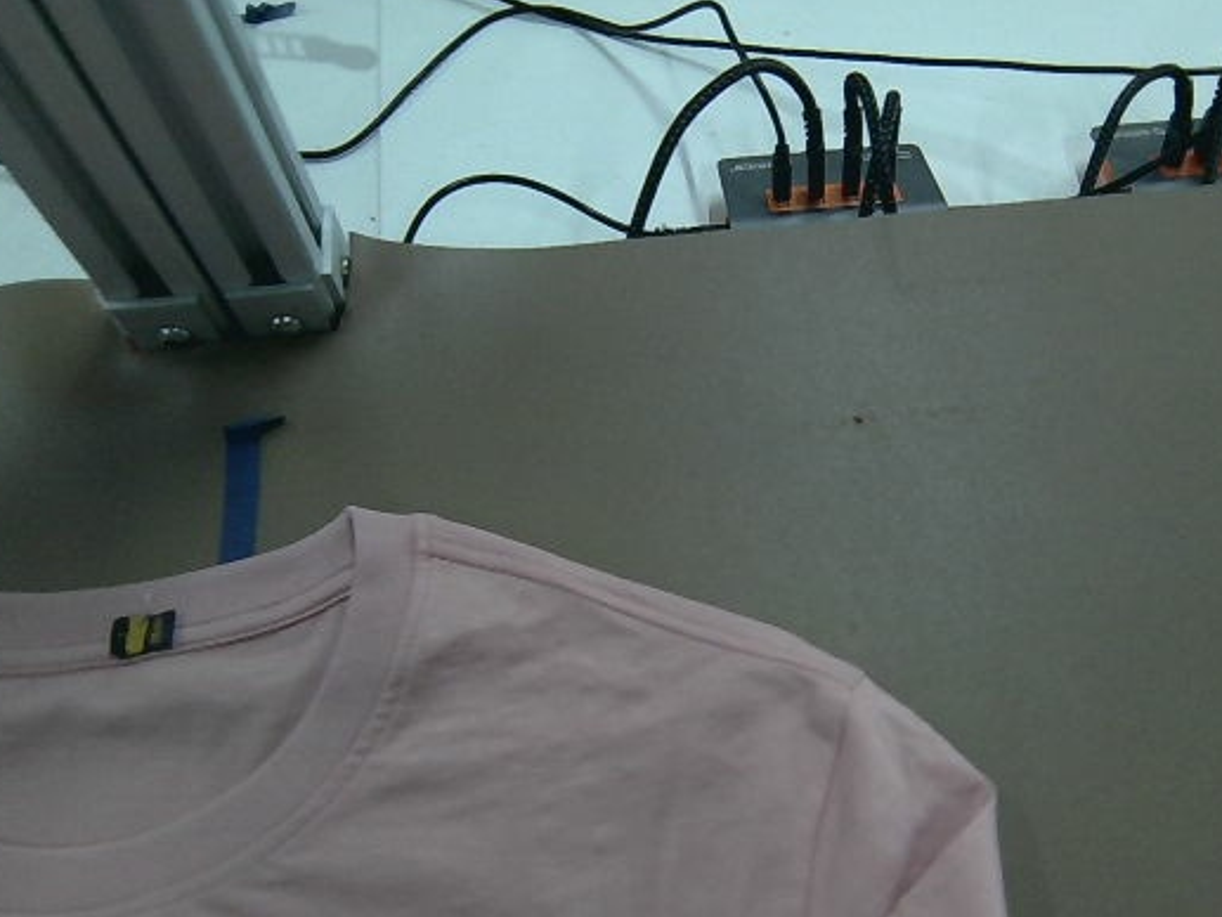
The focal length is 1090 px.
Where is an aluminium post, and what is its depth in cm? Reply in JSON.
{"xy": [154, 185], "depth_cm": 28.6}
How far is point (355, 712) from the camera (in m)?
0.297
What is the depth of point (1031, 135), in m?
0.522
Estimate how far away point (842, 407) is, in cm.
34.1
